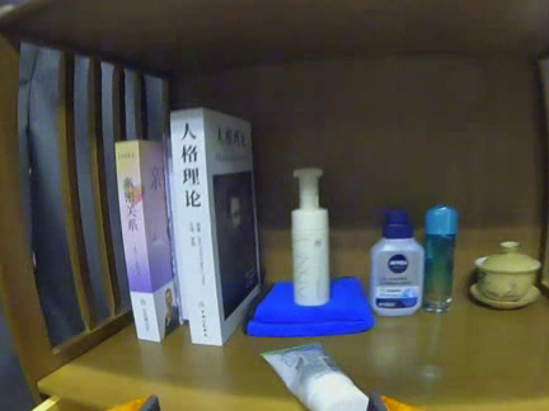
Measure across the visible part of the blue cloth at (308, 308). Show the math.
Real size ≈ 12.3 cm
Edges: (253, 312), (366, 304)
Size in the image = sqrt((366 - 253)^2 + (312 - 304)^2) = 113 px
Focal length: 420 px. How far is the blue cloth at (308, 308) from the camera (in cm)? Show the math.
Distance from the camera = focal length * real size / size in the image = 420 * 12.3 / 113 = 45.7 cm
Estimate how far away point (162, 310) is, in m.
0.429
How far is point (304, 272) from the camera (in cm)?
47.8
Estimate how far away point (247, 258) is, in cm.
49.7
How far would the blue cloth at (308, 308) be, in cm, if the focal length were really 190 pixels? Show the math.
Distance from the camera = focal length * real size / size in the image = 190 * 12.3 / 113 = 20.7 cm
